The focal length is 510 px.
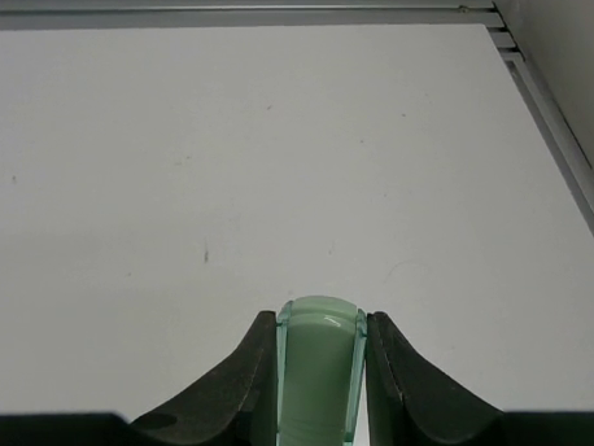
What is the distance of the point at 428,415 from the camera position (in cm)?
7.3

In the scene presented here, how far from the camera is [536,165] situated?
0.384 m

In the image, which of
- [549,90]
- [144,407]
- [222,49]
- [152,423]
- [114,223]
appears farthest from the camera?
[549,90]

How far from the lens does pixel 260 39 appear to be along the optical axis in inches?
17.13

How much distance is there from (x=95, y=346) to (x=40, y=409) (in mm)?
39

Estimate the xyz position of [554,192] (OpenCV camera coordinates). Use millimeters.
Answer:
(193, -23, 370)

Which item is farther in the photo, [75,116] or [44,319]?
[75,116]

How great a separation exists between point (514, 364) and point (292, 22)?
0.346m

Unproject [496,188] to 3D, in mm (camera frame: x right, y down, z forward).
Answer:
(147, -25, 369)

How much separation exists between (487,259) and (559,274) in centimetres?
5.2

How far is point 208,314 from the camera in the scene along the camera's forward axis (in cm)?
29.9

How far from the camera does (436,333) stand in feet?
0.994

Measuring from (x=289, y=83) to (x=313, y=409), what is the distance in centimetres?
31.4

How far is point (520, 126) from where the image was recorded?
0.406 m

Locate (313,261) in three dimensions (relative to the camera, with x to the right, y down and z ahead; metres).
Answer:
(0.011, 0.025, 0.324)

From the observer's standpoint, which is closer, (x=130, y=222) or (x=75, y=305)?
(x=75, y=305)

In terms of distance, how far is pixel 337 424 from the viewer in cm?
14.1

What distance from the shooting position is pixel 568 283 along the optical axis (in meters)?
0.329

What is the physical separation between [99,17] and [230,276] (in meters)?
0.283

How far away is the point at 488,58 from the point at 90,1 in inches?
13.85

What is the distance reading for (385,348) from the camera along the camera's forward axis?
111 mm

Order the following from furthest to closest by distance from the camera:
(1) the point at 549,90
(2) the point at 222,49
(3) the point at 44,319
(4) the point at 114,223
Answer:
(1) the point at 549,90 → (2) the point at 222,49 → (4) the point at 114,223 → (3) the point at 44,319
